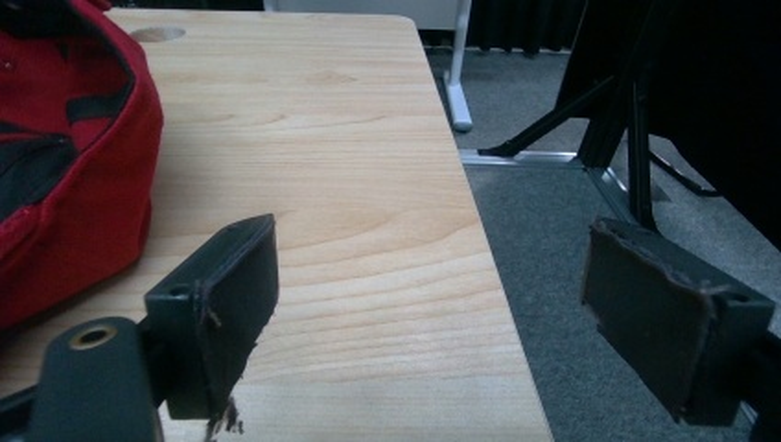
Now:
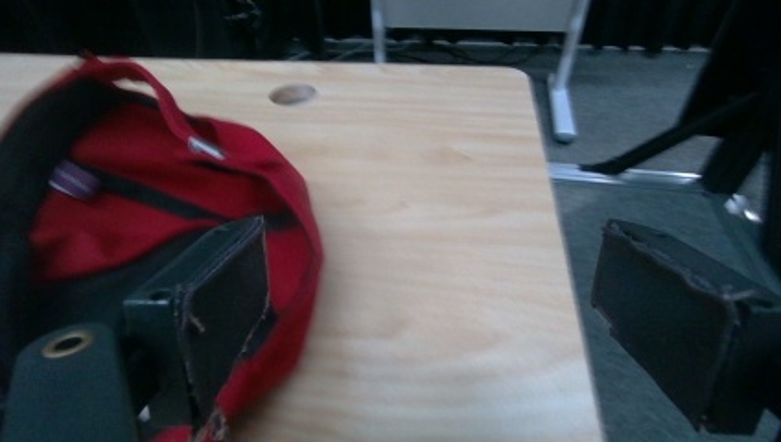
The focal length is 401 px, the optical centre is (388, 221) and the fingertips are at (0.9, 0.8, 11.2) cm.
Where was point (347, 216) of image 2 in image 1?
[215, 129]
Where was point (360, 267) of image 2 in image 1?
[229, 172]
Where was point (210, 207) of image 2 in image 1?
[23, 122]
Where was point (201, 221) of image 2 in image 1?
[13, 135]
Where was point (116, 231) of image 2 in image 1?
out of view
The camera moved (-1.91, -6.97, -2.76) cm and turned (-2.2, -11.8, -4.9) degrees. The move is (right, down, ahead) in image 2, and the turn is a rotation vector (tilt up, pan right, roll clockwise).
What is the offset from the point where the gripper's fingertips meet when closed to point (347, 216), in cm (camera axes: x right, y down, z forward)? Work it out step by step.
Same point in image 1: (215, 129)
Lens distortion: small
With the camera's turn undone = (215, 129) rotated by (2.2, 11.8, 4.9) degrees = (313, 108)
Shift in y = 108 - 216 = -108 px
Pixels from centre = 108 - 221 = -113 px
Depth = (focal length * move down - pixels from centre * move ahead) / shift = (401 * (-6.97) - (-113) * (-2.76)) / (-108) = (-2794.97 - 311.88) / (-108) = -3106.85 / (-108) = 28.8 cm
Right of the camera = (x - centre x) * depth / focal length = (347 - 388) * 28.8 / 401 = -2.9 cm
Down from the camera = (y - centre y) * depth / focal length = (216 - 221) * 28.8 / 401 = -0.4 cm
From the fingertips = (right, down, depth) - fingertips = (-2.9, -0.4, 28.8) - (0.9, 0.8, 11.2) = (-3.8, -1.2, 17.6) cm
Between the fingers? no
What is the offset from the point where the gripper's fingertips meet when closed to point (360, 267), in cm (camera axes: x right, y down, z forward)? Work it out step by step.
Same point in image 1: (229, 172)
Lens distortion: small
With the camera's turn undone = (229, 172) rotated by (2.2, 11.8, 4.9) degrees = (323, 150)
Shift in y = 150 - 267 = -117 px
Pixels from centre = 150 - 221 = -71 px
Depth = (focal length * move down - pixels from centre * move ahead) / shift = (401 * (-6.97) - (-71) * (-2.76)) / (-117) = (-2794.97 - 195.96) / (-117) = -2990.93 / (-117) = 25.6 cm
Right of the camera = (x - centre x) * depth / focal length = (360 - 388) * 25.6 / 401 = -1.8 cm
Down from the camera = (y - centre y) * depth / focal length = (267 - 221) * 25.6 / 401 = 2.9 cm
From the fingertips = (right, down, depth) - fingertips = (-1.8, 2.9, 25.6) - (0.9, 0.8, 11.2) = (-2.7, 2.1, 14.4) cm
Between the fingers? no
